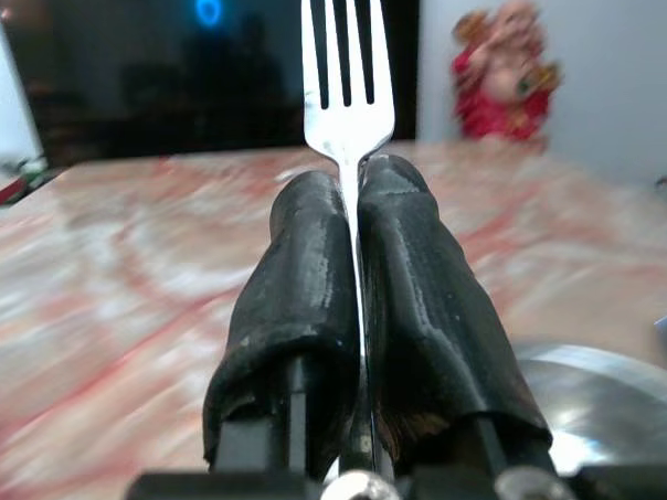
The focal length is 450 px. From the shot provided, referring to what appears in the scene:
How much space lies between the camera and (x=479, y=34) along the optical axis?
126.5 cm

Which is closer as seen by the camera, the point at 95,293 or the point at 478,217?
the point at 95,293

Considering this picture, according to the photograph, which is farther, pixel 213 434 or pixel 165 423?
pixel 165 423

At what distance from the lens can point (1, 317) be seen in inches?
14.00

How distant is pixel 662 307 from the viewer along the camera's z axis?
327 mm

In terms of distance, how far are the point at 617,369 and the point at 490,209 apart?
13.35 inches

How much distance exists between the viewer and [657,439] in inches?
7.18

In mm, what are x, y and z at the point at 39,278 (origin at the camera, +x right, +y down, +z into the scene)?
(-275, 27, 414)

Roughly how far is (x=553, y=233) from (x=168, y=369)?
15.05 inches

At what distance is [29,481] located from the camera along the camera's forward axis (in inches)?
8.70

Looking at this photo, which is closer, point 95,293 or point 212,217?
point 95,293

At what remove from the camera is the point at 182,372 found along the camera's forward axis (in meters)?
0.288

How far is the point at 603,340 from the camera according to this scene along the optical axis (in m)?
0.295

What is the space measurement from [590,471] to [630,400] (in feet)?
0.547

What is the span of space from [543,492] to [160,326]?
32.1cm

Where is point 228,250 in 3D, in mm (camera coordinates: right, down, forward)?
(-106, 0, 447)

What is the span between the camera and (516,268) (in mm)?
388

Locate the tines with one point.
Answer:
(356,68)
